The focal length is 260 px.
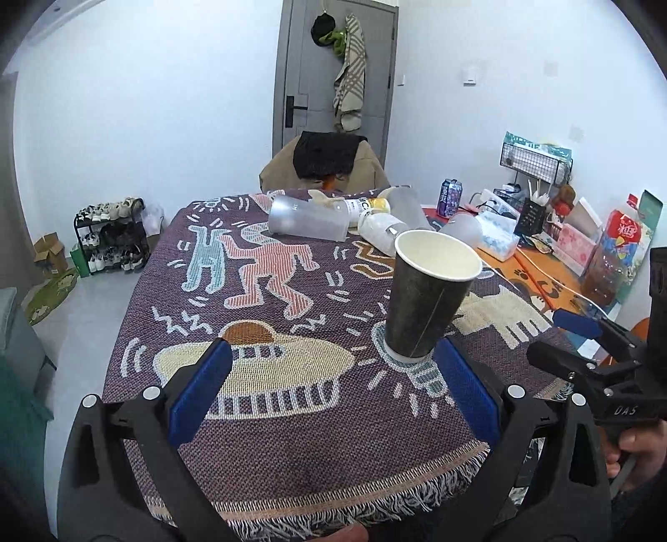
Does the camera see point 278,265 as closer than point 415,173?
Yes

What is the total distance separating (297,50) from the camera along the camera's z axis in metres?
1.290

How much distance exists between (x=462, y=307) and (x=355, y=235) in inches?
10.76

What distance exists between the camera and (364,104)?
5.429 ft

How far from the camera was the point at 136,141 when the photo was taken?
49.36 inches

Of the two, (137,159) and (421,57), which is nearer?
(421,57)

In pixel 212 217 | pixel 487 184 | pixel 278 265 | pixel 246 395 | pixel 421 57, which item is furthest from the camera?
pixel 421 57

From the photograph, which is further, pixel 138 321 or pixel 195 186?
pixel 195 186

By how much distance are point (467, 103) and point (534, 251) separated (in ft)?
3.055

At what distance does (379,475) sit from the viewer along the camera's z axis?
0.166 meters

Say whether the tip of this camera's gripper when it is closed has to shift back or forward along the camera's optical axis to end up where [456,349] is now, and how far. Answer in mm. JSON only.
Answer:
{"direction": "back", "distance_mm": 36}

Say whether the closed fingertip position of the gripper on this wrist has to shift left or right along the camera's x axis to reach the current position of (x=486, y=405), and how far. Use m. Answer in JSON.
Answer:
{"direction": "right", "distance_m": 0.051}

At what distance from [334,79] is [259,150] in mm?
767

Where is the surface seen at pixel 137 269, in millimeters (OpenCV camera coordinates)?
(-1500, 18, 1540)

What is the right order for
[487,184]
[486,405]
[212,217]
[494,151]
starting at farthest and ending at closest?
1. [487,184]
2. [494,151]
3. [212,217]
4. [486,405]

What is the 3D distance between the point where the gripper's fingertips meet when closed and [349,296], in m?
0.244

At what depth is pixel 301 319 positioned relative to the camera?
1.076 ft

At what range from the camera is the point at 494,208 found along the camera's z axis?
767mm

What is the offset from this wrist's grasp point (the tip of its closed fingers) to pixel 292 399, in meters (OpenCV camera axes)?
(-0.041, 0.097, 0.100)

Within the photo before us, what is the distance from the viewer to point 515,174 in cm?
87.4

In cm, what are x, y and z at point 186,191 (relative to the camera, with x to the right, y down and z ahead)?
(-108.6, -56.2, 161.7)

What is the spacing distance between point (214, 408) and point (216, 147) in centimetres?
179.4

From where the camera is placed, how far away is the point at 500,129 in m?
0.884

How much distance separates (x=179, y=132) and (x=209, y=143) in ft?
0.818

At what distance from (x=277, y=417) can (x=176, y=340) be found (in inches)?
6.40

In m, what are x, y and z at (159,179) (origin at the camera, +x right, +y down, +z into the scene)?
(-1.281, -0.640, 1.483)

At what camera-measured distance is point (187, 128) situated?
137.6cm
